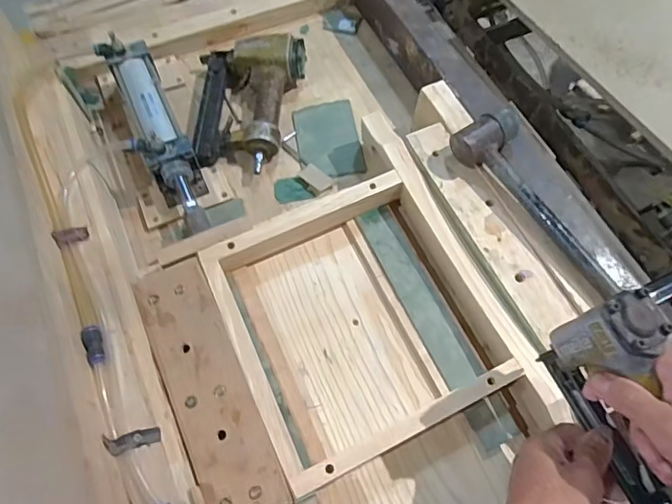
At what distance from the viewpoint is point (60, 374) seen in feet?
1.40

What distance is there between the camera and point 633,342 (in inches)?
14.02

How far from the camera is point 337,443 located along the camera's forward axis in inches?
20.74

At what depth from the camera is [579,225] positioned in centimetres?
57.4

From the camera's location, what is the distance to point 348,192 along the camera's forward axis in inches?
23.60

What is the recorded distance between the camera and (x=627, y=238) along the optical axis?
26.24 inches

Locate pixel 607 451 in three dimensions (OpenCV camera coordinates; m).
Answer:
(0.236, 0.174, 0.415)

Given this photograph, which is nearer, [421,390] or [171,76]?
[421,390]

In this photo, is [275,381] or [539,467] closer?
[539,467]

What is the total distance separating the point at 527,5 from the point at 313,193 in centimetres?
41.9

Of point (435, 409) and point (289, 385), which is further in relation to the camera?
point (289, 385)

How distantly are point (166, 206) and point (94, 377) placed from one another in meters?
0.26

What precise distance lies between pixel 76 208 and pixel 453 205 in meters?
0.45

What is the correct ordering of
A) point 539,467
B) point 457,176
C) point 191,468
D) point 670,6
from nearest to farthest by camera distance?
1. point 539,467
2. point 191,468
3. point 457,176
4. point 670,6

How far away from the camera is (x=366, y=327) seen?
0.59 meters

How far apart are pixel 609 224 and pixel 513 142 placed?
0.20 m

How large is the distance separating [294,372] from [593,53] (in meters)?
0.58

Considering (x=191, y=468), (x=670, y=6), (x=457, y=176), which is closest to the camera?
(x=191, y=468)

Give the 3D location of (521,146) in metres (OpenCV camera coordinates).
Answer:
(0.237, -0.135, 0.608)

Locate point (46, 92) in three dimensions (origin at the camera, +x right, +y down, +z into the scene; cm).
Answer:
(-37.9, -20.9, 62.2)

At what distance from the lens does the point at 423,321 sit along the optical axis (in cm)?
57.4

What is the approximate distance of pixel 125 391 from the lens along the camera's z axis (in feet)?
1.55

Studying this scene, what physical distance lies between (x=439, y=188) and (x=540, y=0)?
354 millimetres
